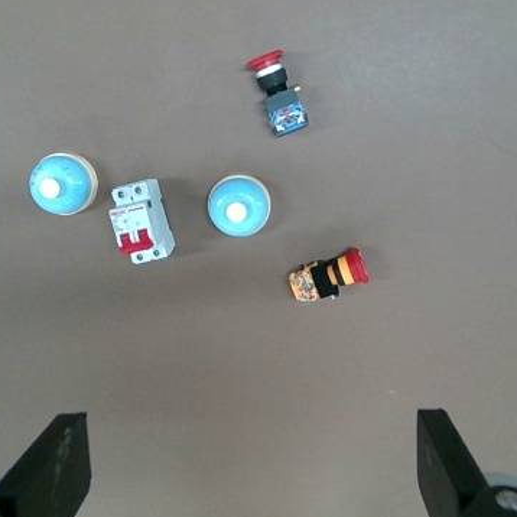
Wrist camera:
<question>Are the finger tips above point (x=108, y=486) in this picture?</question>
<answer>yes</answer>
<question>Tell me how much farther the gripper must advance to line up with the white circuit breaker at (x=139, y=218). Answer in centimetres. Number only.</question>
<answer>36.4</answer>
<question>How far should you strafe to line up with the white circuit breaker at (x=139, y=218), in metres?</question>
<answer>0.126 to the left</answer>
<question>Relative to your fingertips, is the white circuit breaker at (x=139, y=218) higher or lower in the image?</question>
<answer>higher</answer>
